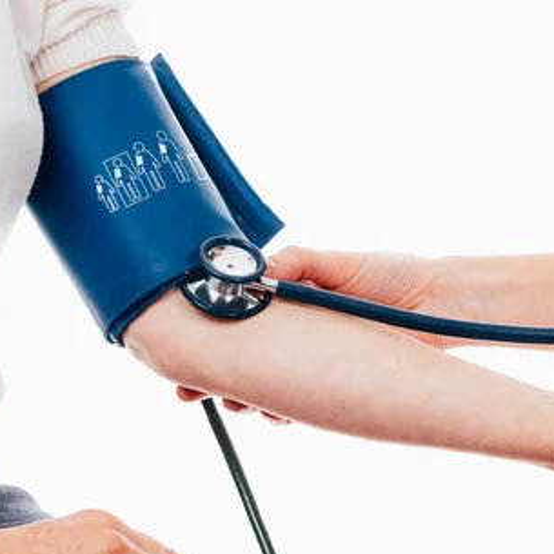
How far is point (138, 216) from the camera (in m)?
1.311
